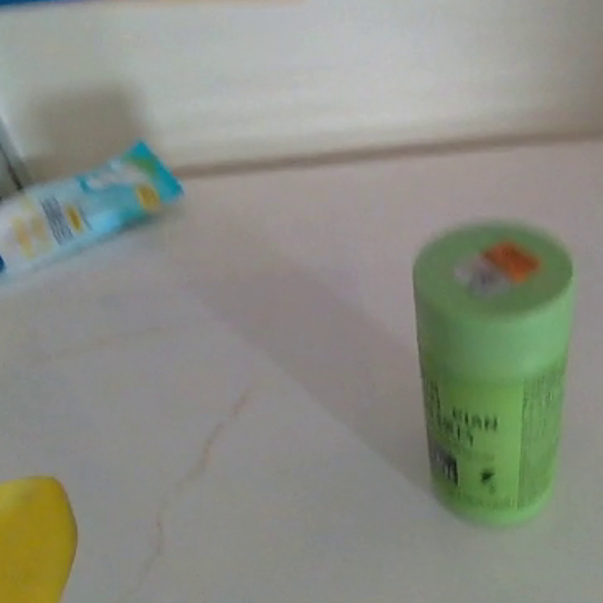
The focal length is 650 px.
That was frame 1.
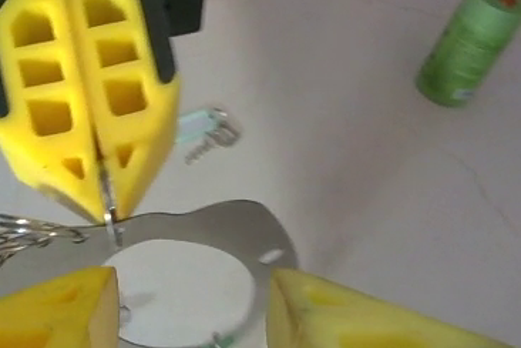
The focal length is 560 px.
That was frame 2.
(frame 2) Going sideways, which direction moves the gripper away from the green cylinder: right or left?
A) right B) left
B
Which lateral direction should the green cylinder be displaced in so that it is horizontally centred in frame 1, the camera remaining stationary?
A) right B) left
B
